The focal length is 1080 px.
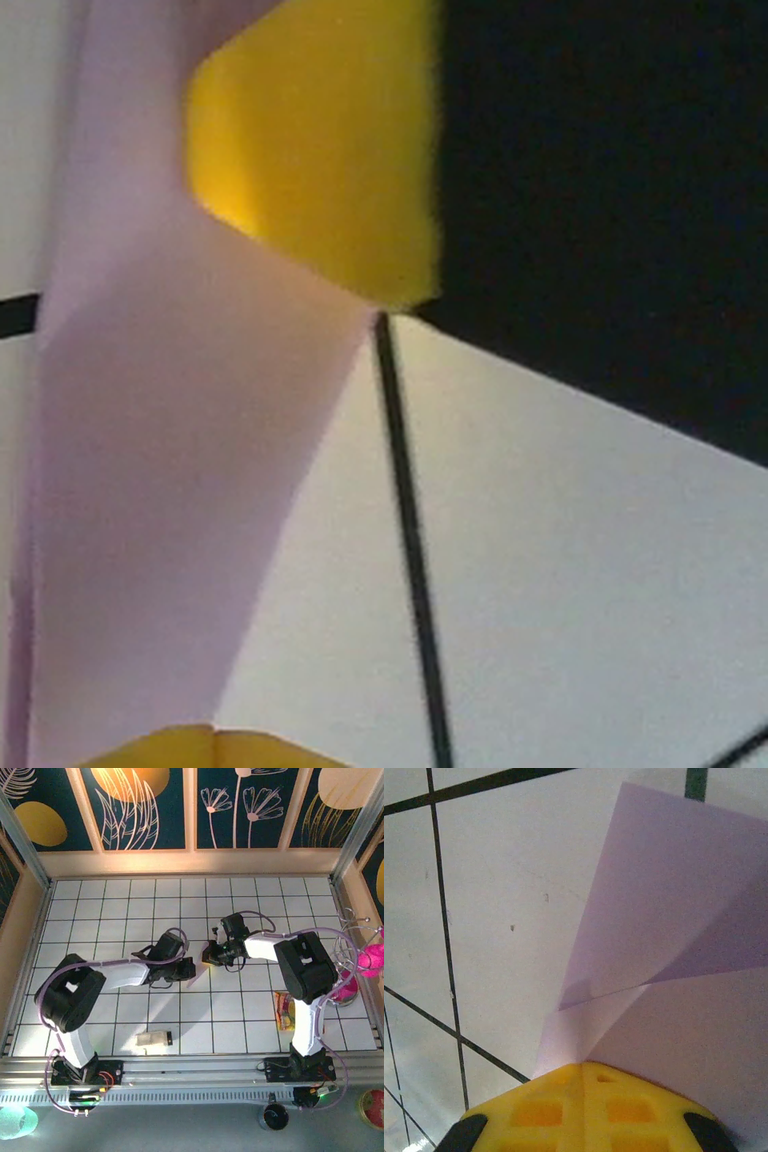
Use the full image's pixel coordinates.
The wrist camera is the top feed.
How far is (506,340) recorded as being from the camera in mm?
95

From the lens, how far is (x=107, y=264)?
0.115 m

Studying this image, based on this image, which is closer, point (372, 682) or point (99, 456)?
point (99, 456)

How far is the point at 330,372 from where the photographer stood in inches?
5.36

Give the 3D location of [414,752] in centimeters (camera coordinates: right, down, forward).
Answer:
(0.4, 5.0, 14.8)

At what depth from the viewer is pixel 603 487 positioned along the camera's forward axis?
0.174 meters

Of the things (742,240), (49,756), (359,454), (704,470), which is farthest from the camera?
(704,470)

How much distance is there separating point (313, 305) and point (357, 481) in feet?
0.078

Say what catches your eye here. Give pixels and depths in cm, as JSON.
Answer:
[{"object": "paper", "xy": [194, 525], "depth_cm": 12.3}]

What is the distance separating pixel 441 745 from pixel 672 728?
54 mm

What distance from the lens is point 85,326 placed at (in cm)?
11.3

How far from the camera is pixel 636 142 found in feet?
0.290

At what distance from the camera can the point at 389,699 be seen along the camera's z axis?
145 millimetres

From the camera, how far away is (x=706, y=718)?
0.195 metres

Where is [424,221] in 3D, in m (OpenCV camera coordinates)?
(0.003, -0.014, 0.096)

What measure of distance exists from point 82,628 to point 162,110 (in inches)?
2.30

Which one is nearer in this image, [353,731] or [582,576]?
[353,731]

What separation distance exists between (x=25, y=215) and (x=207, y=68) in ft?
0.084
